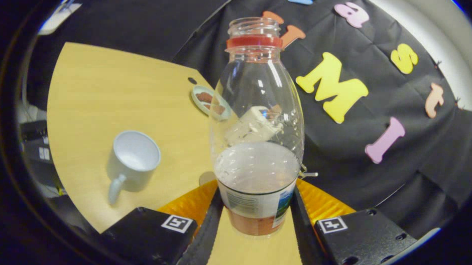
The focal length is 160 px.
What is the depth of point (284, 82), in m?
0.090
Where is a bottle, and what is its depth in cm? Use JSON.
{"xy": [255, 107], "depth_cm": 8.4}
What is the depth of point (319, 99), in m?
0.804
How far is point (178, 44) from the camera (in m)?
0.970
